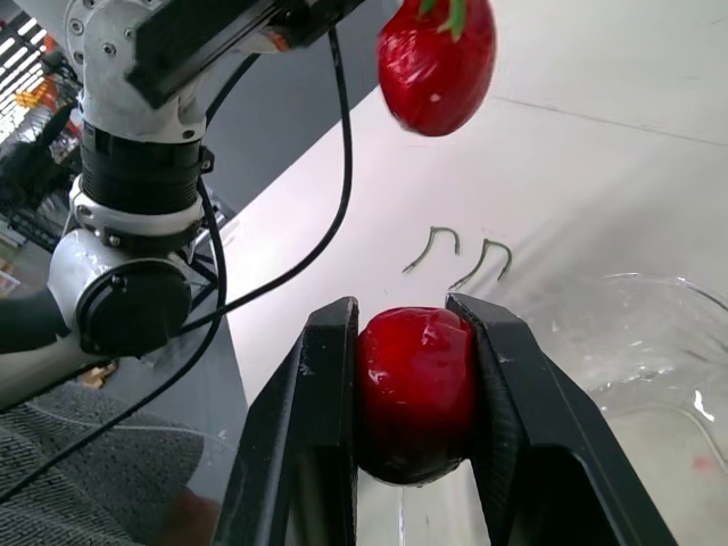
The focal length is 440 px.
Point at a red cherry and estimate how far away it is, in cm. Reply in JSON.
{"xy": [415, 375], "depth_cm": 7.0}
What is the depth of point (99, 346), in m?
0.24
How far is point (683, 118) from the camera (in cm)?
29.5
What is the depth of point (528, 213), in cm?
32.8
